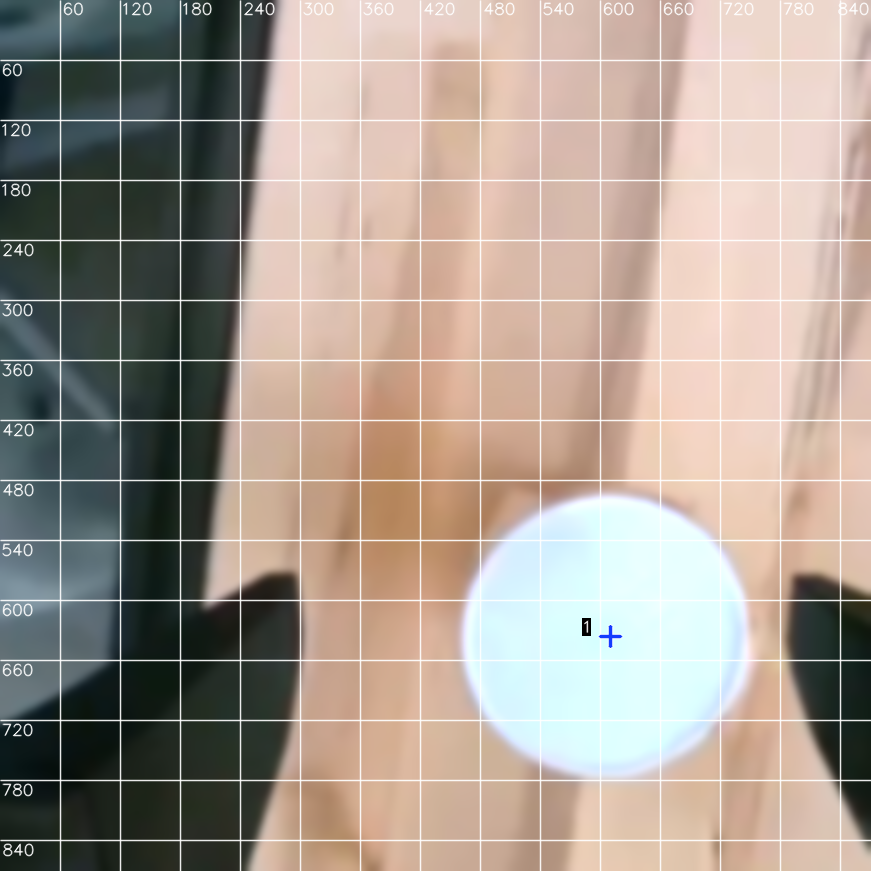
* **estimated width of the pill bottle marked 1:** 1.8 in
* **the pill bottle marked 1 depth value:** 5.2 in
